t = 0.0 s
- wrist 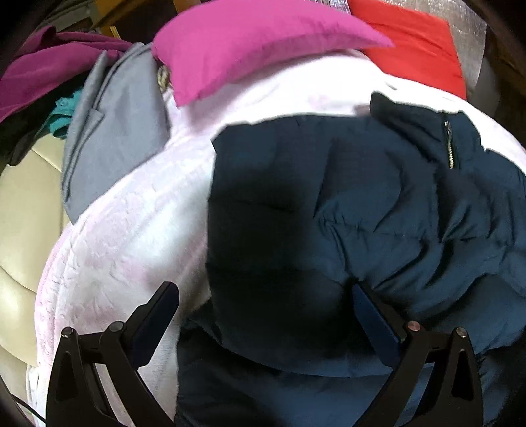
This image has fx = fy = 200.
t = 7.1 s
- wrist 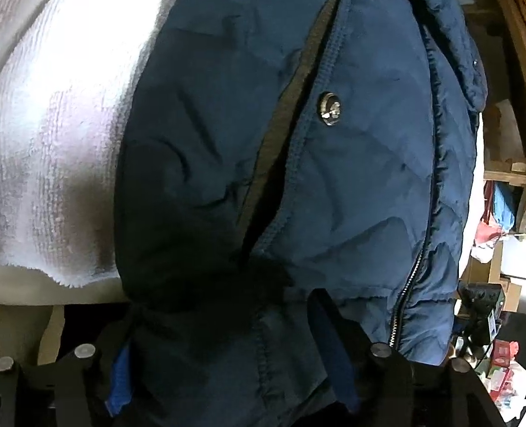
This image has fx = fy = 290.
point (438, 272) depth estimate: 9 inches.
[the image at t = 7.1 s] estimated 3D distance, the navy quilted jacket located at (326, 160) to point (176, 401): 5 inches.
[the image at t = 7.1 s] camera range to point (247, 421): 4 inches.
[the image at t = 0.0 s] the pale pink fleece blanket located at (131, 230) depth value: 8 inches.
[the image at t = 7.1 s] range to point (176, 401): 3 inches.
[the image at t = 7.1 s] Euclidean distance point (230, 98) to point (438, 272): 9 inches.
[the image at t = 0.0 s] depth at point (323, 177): 5 inches.
